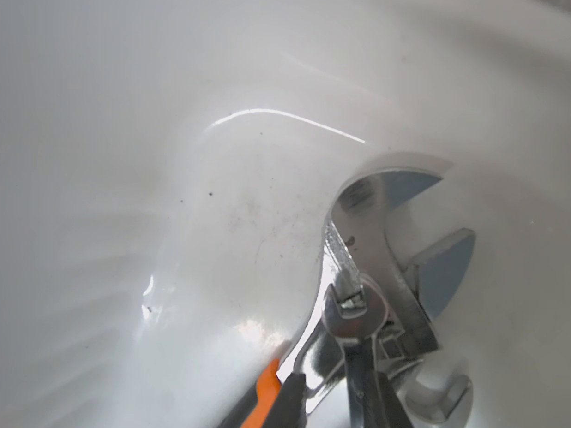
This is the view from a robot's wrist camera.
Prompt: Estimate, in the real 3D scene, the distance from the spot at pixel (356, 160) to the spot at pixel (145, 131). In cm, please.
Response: 6.8 cm

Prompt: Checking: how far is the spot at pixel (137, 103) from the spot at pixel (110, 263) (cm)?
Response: 5.4 cm

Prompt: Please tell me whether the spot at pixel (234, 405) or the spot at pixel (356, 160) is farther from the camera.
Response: the spot at pixel (234, 405)

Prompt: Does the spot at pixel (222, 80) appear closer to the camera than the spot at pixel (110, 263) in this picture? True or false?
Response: true

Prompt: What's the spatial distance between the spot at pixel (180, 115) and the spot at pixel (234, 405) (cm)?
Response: 10.2 cm

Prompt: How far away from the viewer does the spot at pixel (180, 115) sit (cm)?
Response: 10.6 cm

